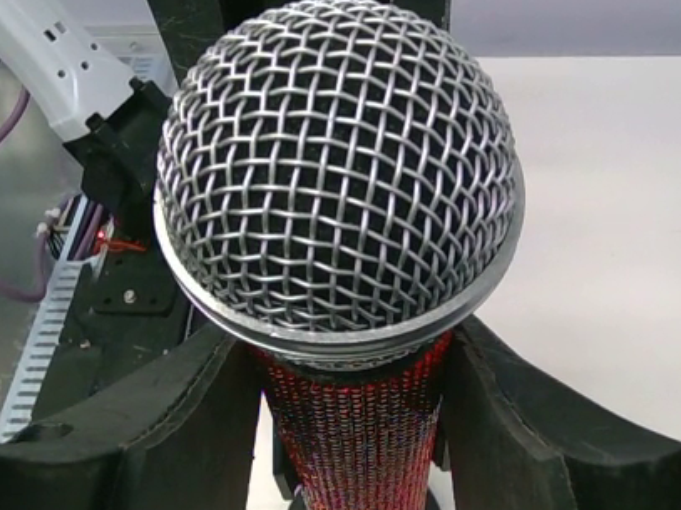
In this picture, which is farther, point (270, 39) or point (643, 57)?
point (643, 57)

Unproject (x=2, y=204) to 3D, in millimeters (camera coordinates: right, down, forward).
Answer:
(-331, -50, 651)

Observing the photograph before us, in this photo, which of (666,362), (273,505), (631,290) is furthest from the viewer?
(631,290)

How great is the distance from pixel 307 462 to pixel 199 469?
6.7cm

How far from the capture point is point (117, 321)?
1.828 feet

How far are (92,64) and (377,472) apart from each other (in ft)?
1.404

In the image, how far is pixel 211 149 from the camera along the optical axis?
0.275ft

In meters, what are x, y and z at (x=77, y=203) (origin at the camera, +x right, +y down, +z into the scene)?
(-0.256, -0.051, 0.646)

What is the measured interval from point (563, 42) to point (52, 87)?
59.7 cm

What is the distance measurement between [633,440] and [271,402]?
0.077 meters

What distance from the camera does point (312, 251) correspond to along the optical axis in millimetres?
79

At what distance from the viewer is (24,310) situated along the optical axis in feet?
1.888

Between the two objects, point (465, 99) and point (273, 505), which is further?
point (273, 505)

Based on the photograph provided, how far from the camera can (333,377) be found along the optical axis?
0.352 feet

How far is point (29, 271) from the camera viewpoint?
1.968ft

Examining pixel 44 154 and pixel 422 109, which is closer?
pixel 422 109

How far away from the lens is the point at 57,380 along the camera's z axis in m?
0.529

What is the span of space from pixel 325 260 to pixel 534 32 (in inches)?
31.19

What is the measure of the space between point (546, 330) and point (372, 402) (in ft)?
1.467

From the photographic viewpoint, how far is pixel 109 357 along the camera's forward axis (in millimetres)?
540

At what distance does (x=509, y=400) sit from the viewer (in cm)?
8.9

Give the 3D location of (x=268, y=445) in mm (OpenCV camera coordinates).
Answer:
(-53, 141, 492)

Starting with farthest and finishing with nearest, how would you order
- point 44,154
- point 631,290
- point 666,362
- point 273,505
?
point 44,154 → point 631,290 → point 666,362 → point 273,505
